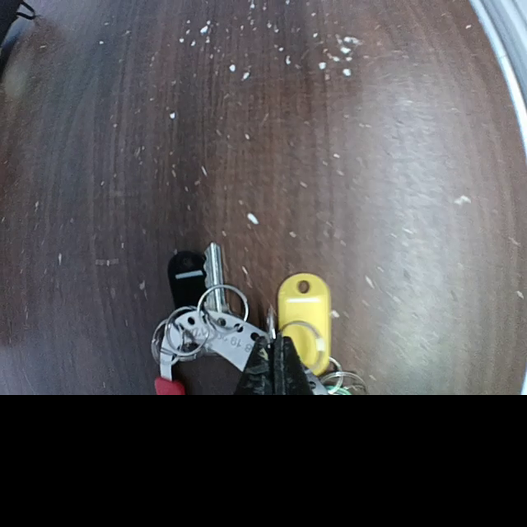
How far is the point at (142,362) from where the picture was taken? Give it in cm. Depth: 12.5 centimetres.
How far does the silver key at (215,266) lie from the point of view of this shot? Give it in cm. It's about 12.4 centimetres away.
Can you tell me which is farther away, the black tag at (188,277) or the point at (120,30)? The point at (120,30) lies farther out.
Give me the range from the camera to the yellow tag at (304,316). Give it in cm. That's 11.5 centimetres.
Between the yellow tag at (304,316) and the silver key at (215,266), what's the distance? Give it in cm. The distance is about 4.6 centimetres.
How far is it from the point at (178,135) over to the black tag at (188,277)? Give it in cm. Straight line: 7.2 centimetres.
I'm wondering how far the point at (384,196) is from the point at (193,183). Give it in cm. Approximately 9.1 centimetres.
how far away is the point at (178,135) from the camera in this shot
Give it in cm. 13.7 centimetres.
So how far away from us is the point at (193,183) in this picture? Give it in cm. Close to 13.2 centimetres.
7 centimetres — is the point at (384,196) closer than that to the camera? no
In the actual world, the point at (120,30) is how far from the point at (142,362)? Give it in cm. Best guess: 22.5 centimetres.
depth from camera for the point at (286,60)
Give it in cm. Depth: 13.3 centimetres.
